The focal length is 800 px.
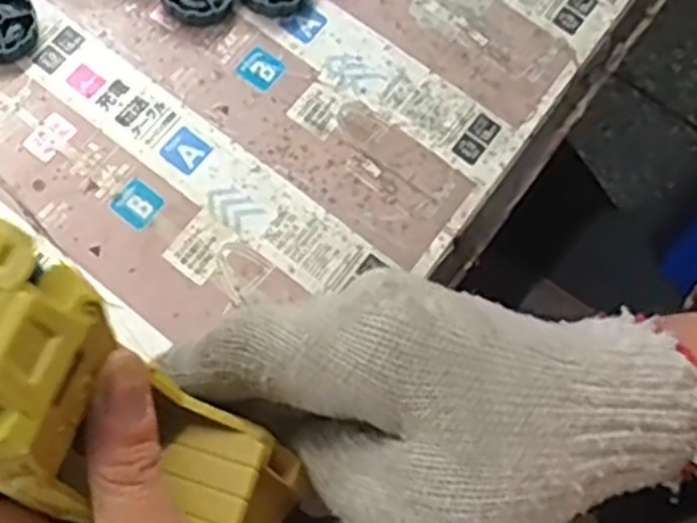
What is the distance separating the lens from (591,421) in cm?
25.9

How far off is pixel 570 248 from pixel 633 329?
0.248 m

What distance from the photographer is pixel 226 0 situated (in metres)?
0.406

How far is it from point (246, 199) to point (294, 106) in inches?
2.21

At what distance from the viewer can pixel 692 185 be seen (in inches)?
49.10

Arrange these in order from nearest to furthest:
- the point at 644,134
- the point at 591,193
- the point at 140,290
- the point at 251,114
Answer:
the point at 140,290 → the point at 251,114 → the point at 591,193 → the point at 644,134

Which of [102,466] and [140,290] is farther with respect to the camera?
[140,290]

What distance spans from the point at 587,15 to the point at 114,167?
0.260m

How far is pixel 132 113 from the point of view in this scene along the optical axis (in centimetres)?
38.4

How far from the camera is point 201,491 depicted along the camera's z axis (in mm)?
253

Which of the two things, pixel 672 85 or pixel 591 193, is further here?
pixel 672 85

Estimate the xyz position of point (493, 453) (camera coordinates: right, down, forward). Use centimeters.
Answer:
(3.9, 5.5, 24.5)

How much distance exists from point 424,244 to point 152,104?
15.0cm

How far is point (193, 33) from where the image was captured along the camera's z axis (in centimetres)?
40.5

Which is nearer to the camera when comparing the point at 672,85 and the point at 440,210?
the point at 440,210

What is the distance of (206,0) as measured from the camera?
39.8 centimetres

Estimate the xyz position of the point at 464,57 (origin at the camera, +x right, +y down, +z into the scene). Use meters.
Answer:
(0.056, -0.105, 0.429)

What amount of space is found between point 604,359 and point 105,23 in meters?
0.279

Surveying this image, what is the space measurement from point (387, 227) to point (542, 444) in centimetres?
16.5

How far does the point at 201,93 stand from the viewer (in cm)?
39.4

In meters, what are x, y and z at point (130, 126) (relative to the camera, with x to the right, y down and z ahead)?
(-0.108, -0.067, 0.382)

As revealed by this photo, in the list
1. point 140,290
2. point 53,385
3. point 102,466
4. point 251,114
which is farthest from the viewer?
point 251,114

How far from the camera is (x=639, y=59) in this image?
126.9 centimetres
